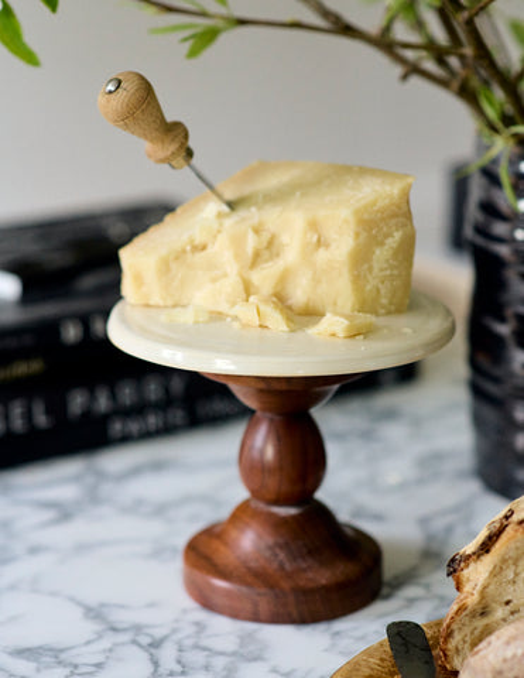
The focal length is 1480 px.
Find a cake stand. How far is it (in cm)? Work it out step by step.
Position in the image: (280, 458)
Endpoints: (277, 334), (286, 622)
Size in pixels = √((286 − 277)² + (622 − 334)²) = 288 px
Real size ≈ 17.6 cm
Distance from the camera = focal length × real size ÷ size in pixels = 1480 × 17.6 ÷ 288 = 90.4 cm
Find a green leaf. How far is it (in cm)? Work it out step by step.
Position in the image: (507, 178)
Endpoints: (504, 150), (514, 209)
Size in pixels = √((514 − 504)² + (209 − 150)²) = 60 px
Real size ≈ 3.9 cm
Distance from the camera = focal length × real size ÷ size in pixels = 1480 × 3.9 ÷ 60 = 96.2 cm
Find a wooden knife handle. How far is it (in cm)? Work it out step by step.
Position in the image: (144, 117)
Endpoints: (108, 81), (187, 163)
Size in pixels = √((187 − 108)² + (163 − 81)²) = 114 px
Real size ≈ 6.3 cm
Distance from the camera = focal length × real size ÷ size in pixels = 1480 × 6.3 ÷ 114 = 81.8 cm
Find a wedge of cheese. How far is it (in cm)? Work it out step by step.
Position in the image: (281, 246)
Endpoints: (123, 266), (411, 229)
Size in pixels = √((411 − 123)² + (266 − 229)²) = 290 px
Real size ≈ 17.3 cm
Distance from the camera = focal length × real size ÷ size in pixels = 1480 × 17.3 ÷ 290 = 88.3 cm
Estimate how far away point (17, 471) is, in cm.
114.0
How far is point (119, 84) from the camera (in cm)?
81.9
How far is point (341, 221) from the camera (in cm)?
86.1
